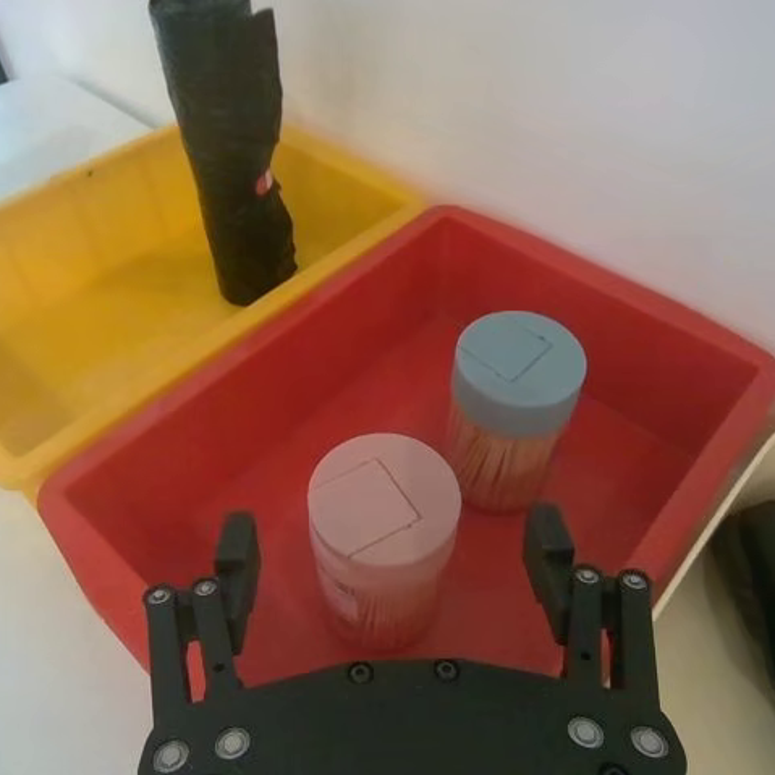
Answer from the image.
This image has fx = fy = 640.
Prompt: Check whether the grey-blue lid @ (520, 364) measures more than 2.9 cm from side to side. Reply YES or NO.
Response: YES

